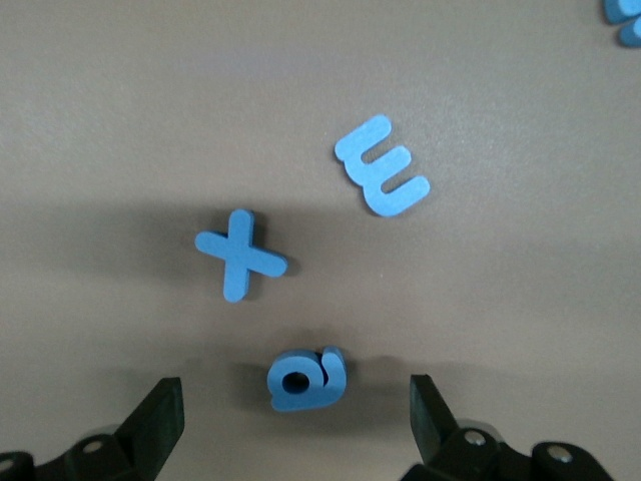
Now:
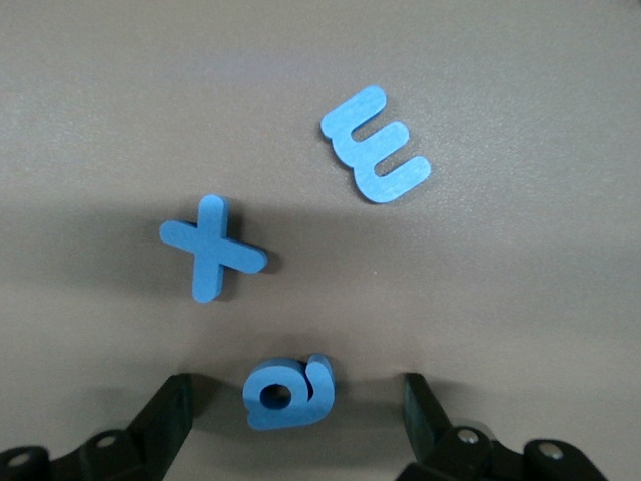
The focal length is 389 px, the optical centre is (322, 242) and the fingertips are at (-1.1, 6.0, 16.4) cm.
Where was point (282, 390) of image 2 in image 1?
[301, 376]
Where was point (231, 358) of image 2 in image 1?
[257, 348]
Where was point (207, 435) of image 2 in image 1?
[236, 413]
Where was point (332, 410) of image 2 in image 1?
[344, 393]
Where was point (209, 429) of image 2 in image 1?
[238, 408]
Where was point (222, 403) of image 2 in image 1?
[249, 387]
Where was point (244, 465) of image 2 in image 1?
[268, 440]
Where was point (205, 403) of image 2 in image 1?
[233, 385]
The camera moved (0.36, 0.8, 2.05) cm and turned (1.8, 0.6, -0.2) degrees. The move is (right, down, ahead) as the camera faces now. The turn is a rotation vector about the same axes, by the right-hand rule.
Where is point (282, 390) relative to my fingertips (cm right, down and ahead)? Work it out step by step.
Match in image 1: (301, 376)
Lens distortion: small
Corrected for the turn = (301, 376) rotated by (-1.8, -0.6, 0.2) degrees = (296, 390)
Shift in x = 296 - 282 = 14 px
Pixels from centre = 296 - 322 = -26 px
Depth = (focal length × move right - pixels from centre × move ahead) / shift = (389 × 0.36 - (-26) × 2.05) / 14 = (140.04 - (-53.3)) / 14 = 193.34 / 14 = 13.8 cm
Right of the camera = (x - centre x) × depth / focal length = (282 - 322) × 13.8 / 389 = -1.4 cm
Down from the camera = (y - centre y) × depth / focal length = (390 - 242) × 13.8 / 389 = 5.3 cm
From the fingertips = (right, down, depth) - fingertips = (-1.4, 5.3, 13.8) - (-1.1, 6.0, 16.4) = (-0.3, -0.7, -2.6) cm
Would closing now pinch that exact spot? yes
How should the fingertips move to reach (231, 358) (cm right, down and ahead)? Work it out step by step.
Match in image 1: (257, 348)
Lens distortion: small
Corrected for the turn = (257, 348) rotated by (-1.8, -0.6, 0.2) degrees = (252, 361)
Shift in x = 252 - 231 = 21 px
Pixels from centre = 252 - 322 = -70 px
Depth = (focal length × move right - pixels from centre × move ahead) / shift = (389 × 0.36 - (-70) × 2.05) / 21 = (140.04 - (-143.5)) / 21 = 283.54 / 21 = 13.5 cm
Right of the camera = (x - centre x) × depth / focal length = (231 - 322) × 13.5 / 389 = -3.2 cm
Down from the camera = (y - centre y) × depth / focal length = (358 - 242) × 13.5 / 389 = 4.0 cm
From the fingertips = (right, down, depth) - fingertips = (-3.2, 4.0, 13.5) - (-1.1, 6.0, 16.4) = (-2.1, -2.0, -2.9) cm
Would closing now pinch that exact spot? no
